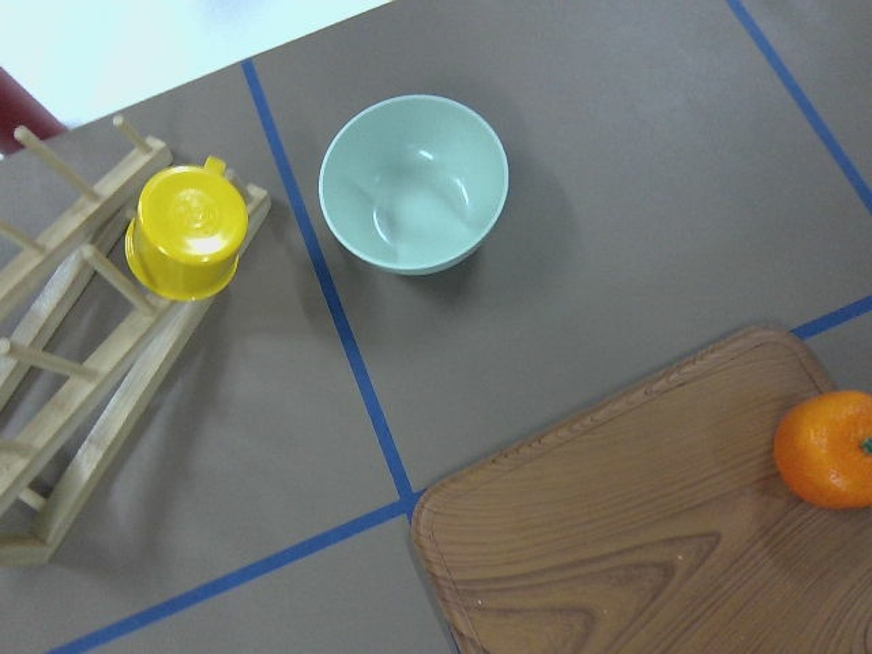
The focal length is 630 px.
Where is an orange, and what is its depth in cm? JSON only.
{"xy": [824, 435], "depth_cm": 37.1}
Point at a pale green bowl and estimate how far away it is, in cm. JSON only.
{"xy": [413, 183], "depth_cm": 49.7}
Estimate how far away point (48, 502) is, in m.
0.450
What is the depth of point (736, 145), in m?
0.495
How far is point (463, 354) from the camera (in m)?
0.469
